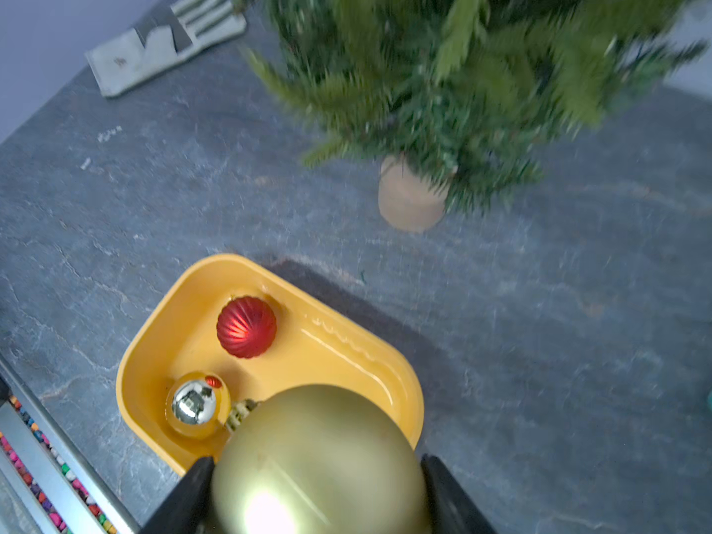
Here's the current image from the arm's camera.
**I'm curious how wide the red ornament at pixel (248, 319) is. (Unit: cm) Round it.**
approximately 6 centimetres

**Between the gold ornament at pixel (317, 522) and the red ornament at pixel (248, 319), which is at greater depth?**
the red ornament

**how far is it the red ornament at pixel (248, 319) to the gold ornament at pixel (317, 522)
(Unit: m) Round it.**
approximately 0.25 metres

